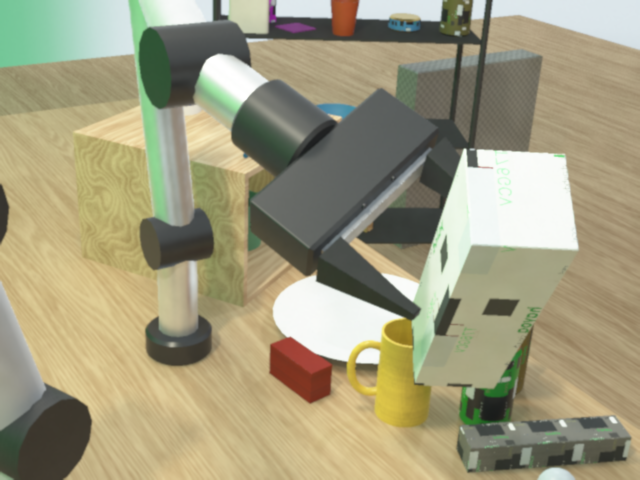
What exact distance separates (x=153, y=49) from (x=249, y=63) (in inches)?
3.03

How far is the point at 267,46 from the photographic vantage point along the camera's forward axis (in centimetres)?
577.5

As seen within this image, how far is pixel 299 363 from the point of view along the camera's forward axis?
3.632ft

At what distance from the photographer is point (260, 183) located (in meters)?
1.570

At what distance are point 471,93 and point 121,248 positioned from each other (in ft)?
6.528

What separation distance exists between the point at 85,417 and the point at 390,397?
38.1cm

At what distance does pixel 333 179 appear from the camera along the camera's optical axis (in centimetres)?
67.8

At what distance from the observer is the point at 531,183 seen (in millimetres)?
574

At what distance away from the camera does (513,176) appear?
1.890ft

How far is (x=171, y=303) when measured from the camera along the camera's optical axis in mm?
1146

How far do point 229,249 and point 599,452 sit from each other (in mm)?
556

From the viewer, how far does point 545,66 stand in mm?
5648

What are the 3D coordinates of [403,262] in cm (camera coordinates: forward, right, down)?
(314.6, 28.6, 7.7)

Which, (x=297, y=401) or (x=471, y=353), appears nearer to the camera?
(x=471, y=353)

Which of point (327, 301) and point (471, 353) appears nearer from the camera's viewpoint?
point (471, 353)

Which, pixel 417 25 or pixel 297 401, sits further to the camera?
pixel 417 25

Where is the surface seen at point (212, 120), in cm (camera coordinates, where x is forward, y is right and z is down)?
(141.6, -16.6, -18.4)
